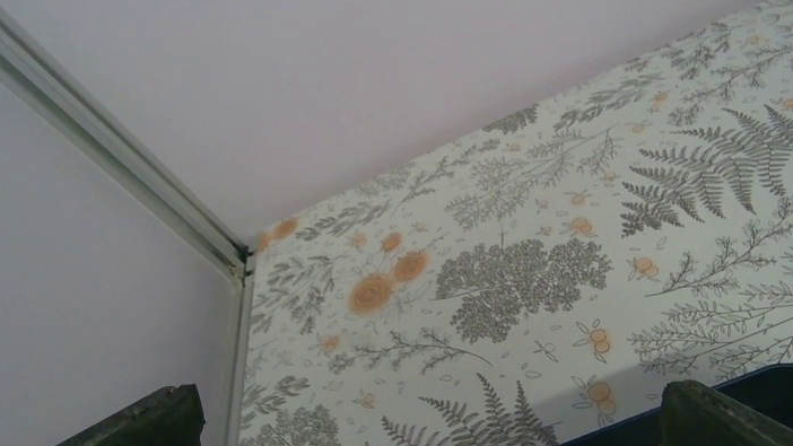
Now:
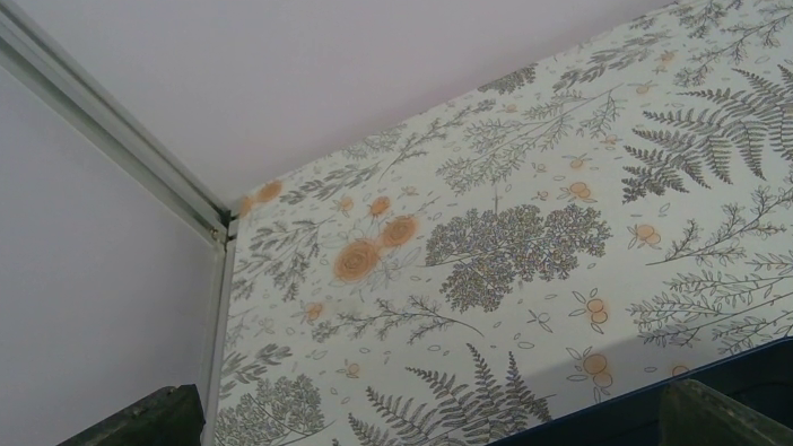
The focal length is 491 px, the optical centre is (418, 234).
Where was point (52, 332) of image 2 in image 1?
[85, 366]
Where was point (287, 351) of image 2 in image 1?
[305, 383]
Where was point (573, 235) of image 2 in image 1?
[575, 268]
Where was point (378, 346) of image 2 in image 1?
[392, 376]
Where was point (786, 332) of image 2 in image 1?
[779, 359]
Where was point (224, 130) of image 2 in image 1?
[243, 171]
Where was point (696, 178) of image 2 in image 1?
[690, 213]
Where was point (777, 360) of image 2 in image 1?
[767, 386]
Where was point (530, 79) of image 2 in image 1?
[532, 119]
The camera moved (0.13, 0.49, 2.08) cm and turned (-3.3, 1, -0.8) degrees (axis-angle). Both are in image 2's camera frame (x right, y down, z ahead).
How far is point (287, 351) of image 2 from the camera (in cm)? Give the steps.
Same point in image 1: (305, 383)
Lens distortion: small
Corrected for the turn = (305, 383) rotated by (3.3, -1, 0.8) degrees = (296, 352)
Parallax in x = 296 - 287 = 9 px, too small to triangulate
Depth by eye ≈ 36.0 cm
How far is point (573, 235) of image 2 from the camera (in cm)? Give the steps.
Same point in image 1: (575, 268)
Lens distortion: small
Corrected for the turn = (575, 268) rotated by (3.3, -1, 0.8) degrees = (565, 242)
Parallax in x = 565 - 573 = -8 px, too small to triangulate
Depth by eye ≈ 32.8 cm
